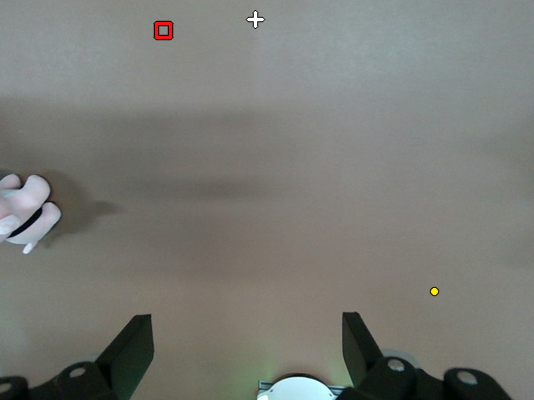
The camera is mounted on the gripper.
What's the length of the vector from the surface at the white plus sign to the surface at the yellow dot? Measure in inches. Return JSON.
{"value_in": 21.5}

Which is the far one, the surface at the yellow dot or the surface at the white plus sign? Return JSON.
{"value": "surface at the yellow dot"}

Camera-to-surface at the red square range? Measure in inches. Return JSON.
{"value_in": 18.4}

